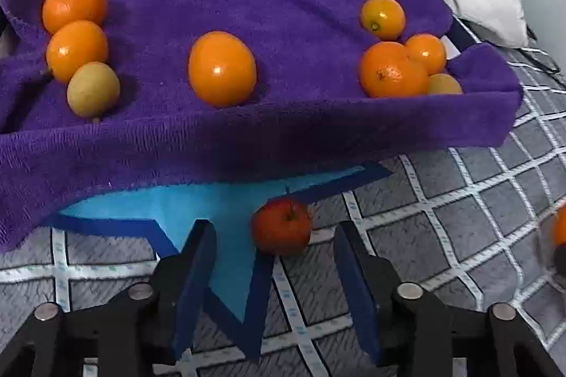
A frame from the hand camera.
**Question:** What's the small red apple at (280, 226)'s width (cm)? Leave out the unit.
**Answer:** 2.3

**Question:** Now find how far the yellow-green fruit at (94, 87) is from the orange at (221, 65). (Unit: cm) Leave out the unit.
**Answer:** 5.8

